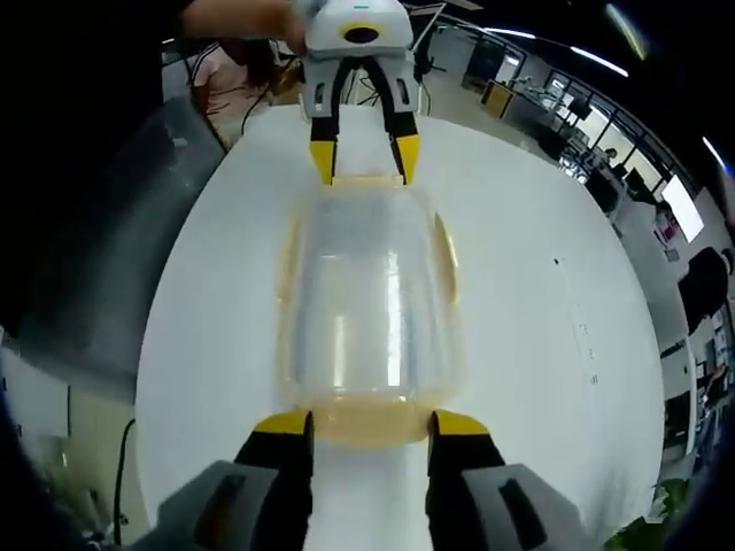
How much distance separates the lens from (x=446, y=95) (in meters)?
3.209

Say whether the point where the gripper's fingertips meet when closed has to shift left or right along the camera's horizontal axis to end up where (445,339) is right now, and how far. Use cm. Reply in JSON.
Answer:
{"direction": "right", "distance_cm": 6.6}

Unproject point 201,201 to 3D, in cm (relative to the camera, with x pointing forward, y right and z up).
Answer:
(27.9, -24.8, 14.0)

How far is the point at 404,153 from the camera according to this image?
0.605ft

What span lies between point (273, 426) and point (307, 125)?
0.538m

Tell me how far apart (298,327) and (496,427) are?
0.221 meters

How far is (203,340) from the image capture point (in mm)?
198

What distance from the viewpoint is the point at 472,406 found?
0.679ft

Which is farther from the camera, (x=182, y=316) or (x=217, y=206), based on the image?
(x=217, y=206)

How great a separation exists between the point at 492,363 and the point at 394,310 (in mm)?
131

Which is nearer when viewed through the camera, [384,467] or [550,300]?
[384,467]

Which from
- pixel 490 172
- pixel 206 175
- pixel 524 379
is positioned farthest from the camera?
pixel 490 172

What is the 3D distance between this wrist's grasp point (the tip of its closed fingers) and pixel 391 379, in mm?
52

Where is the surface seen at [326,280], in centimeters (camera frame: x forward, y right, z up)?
(21.5, -3.7, 1.3)

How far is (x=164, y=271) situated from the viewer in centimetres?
22.2

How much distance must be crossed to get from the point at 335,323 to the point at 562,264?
0.411 meters

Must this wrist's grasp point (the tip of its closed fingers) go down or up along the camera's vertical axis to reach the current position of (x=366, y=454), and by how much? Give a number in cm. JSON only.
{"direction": "down", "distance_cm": 8.1}

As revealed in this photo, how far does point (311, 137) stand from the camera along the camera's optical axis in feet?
0.578

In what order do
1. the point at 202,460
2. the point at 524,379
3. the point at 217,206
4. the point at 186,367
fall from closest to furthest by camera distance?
the point at 202,460 < the point at 186,367 < the point at 524,379 < the point at 217,206

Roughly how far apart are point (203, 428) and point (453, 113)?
4.018 metres

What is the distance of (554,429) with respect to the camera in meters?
0.199

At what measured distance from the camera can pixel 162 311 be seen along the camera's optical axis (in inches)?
7.87

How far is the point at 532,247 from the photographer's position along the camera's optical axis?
1.096ft

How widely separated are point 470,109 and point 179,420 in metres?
4.812

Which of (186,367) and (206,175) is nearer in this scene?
(186,367)

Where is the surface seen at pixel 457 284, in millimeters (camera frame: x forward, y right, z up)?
(271, 105, 13)

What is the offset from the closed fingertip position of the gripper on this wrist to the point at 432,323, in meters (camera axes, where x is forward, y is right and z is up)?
(0.079, 0.045, 0.031)
